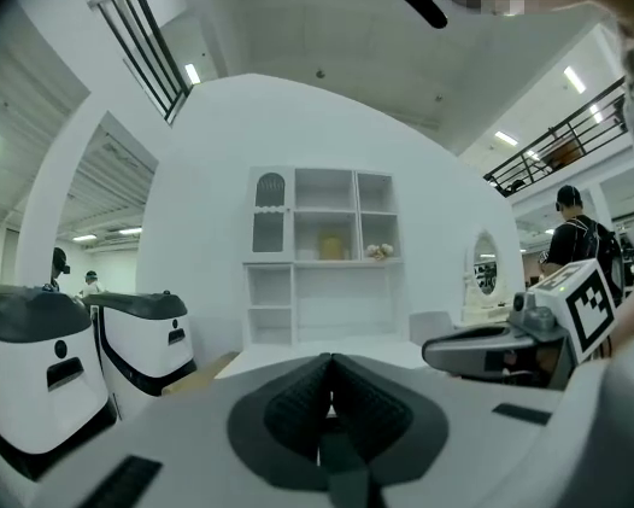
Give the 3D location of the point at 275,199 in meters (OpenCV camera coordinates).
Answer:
(-0.254, -0.331, 1.081)

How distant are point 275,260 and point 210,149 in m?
1.32

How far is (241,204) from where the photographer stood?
132.7cm

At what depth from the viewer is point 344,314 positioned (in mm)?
1209

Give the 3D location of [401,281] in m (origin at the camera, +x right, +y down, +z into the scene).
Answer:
(0.545, 0.176, 1.087)

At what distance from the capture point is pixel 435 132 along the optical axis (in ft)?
13.41

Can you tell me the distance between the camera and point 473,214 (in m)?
1.43

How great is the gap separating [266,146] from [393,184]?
1094 mm

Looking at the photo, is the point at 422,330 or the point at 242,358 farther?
the point at 422,330

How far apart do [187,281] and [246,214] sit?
0.72 metres

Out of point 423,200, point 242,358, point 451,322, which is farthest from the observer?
point 423,200

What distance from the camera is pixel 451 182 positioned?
1477 mm

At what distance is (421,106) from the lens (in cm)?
367.5

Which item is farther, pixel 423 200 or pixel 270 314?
pixel 423 200

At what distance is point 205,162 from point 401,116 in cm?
522.8

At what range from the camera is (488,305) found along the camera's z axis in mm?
1201

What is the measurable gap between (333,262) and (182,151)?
178.9 cm

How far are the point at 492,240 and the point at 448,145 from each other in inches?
169.86

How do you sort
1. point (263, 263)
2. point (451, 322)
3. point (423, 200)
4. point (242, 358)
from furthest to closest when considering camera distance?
point (423, 200) → point (451, 322) → point (263, 263) → point (242, 358)

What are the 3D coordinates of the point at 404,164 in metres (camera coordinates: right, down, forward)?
(0.783, -0.823, 1.468)

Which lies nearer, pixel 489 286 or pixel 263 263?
pixel 263 263

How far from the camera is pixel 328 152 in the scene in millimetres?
1446

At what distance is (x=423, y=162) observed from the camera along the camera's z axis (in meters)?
1.50
